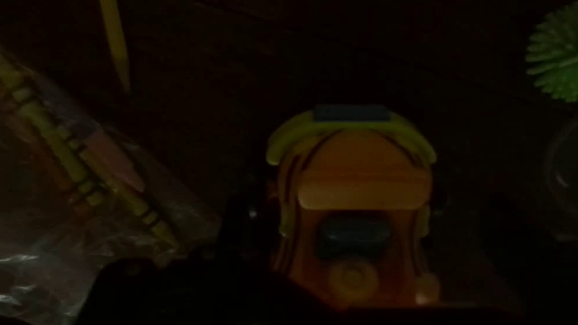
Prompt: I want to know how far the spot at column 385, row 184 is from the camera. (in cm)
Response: 15.8cm

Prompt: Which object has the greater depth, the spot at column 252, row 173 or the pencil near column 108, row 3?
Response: the spot at column 252, row 173

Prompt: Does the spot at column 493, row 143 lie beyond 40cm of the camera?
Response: no

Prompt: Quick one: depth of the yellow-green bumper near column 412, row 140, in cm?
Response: 17.1cm

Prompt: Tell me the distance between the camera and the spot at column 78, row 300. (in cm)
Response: 19.8cm

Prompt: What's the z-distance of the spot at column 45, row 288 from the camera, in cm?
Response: 19.6cm

